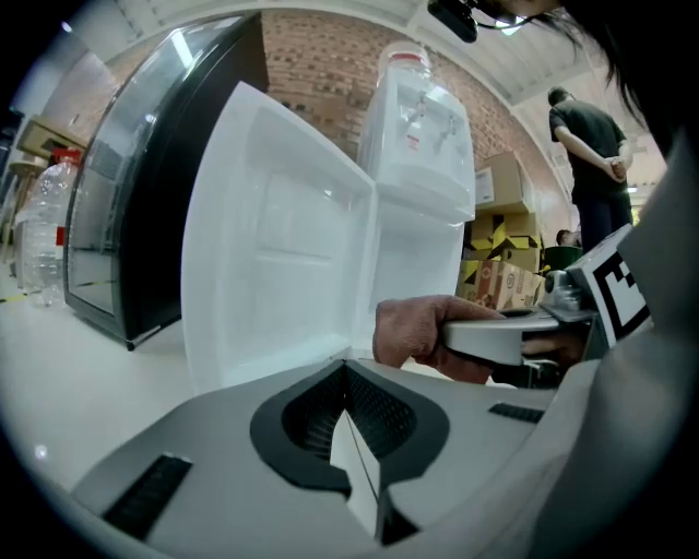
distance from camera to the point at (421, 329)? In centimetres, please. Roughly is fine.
14 cm
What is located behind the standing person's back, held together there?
The person's hands
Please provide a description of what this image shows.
A wide-angle view from a gripper shows a white water dispenser, a dark glass-fronted cabinet, stacked cardboard boxes and a person standing in a room with a brick wall.
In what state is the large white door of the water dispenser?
The door is open.
